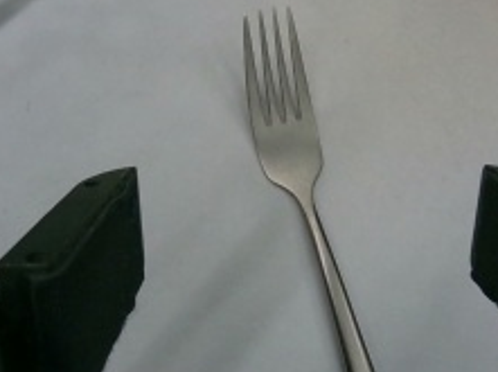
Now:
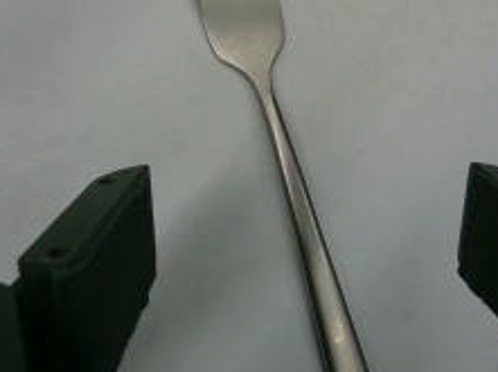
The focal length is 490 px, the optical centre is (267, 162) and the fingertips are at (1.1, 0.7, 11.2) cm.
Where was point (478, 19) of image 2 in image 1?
[482, 146]
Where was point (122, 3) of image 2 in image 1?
[194, 138]
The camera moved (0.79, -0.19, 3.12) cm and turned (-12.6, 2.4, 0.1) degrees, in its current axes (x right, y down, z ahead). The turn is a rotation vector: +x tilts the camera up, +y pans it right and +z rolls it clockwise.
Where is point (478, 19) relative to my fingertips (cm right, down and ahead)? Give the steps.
Match in image 1: (482, 146)
Lens distortion: small, but the point shifts too little to triangulate reliably
Depth ~ 15.7 cm
Right of the camera = (x - centre x) * depth / focal length = (478 - 267) * 15.7 / 490 = 6.8 cm
Down from the camera = (y - centre y) * depth / focal length = (19 - 162) * 15.7 / 490 = -4.6 cm
Offset = (right, down, depth) - fingertips = (6.8, -4.6, 15.7) - (1.1, 0.7, 11.2) = (5.7, -5.3, 4.5) cm
Between the fingers? no
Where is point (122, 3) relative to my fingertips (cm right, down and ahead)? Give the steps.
Match in image 1: (194, 138)
Lens distortion: small
Without the rotation = (194, 138) rotated by (12.6, -2.4, -0.1) degrees = (170, 27)
Disparity in x = 170 - 122 = 48 px
Pixels from centre = 170 - 267 = -97 px
Depth = (focal length * move right - pixels from centre * move ahead) / disparity = (490 * 0.79 - (-97) * 3.12) / 48 = (387.1 - (-302.64)) / 48 = 689.74 / 48 = 14.4 cm
Right of the camera = (x - centre x) * depth / focal length = (122 - 267) * 14.4 / 490 = -4.3 cm
Down from the camera = (y - centre y) * depth / focal length = (3 - 162) * 14.4 / 490 = -4.7 cm
Offset = (right, down, depth) - fingertips = (-4.3, -4.7, 14.4) - (1.1, 0.7, 11.2) = (-5.4, -5.4, 3.2) cm
Between the fingers? no
